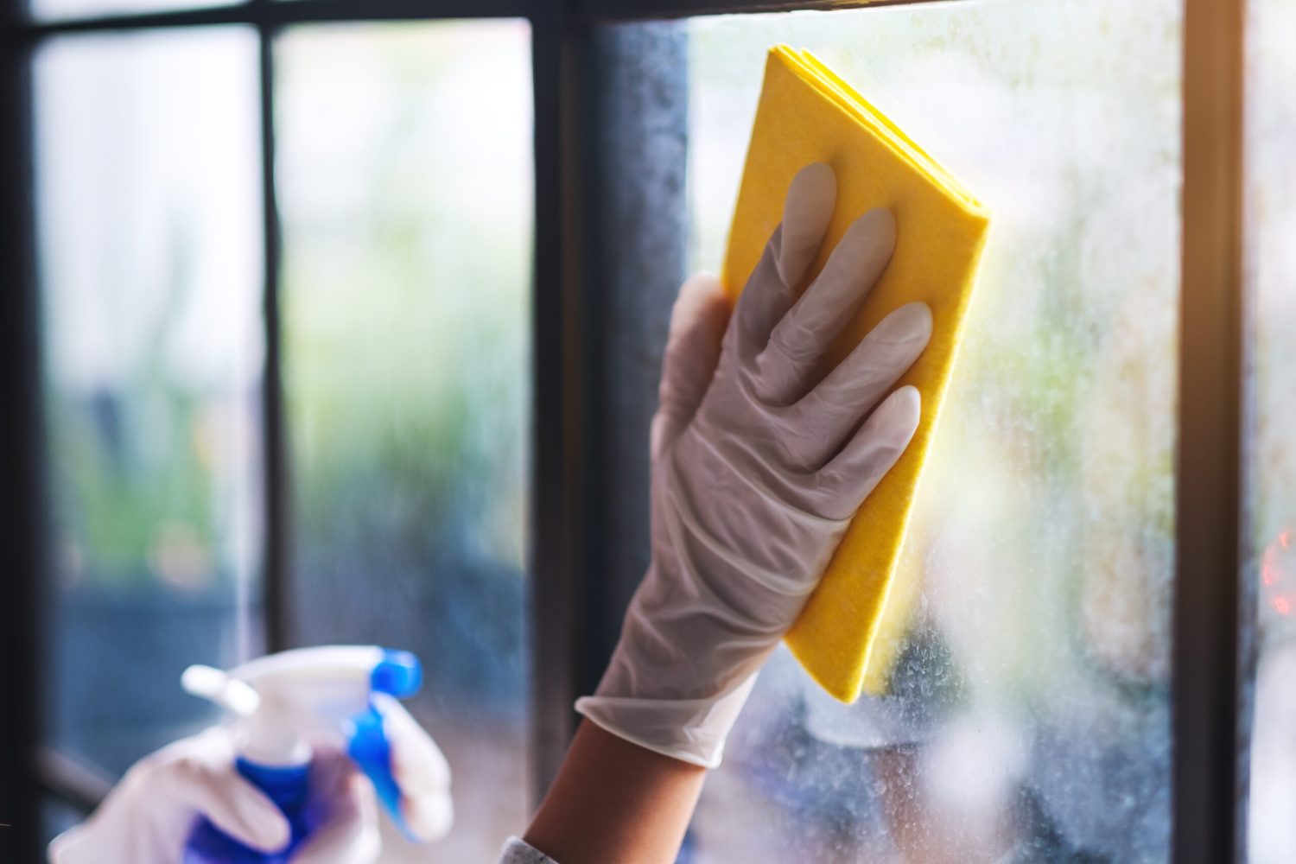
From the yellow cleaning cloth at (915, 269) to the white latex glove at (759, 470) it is 8.4 centimeters.
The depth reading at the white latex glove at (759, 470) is 45.9 centimeters.
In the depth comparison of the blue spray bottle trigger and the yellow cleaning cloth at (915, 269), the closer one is the yellow cleaning cloth.
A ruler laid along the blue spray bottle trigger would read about 7.1 centimeters.
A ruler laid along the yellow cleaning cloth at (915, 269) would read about 18.8 centimeters.
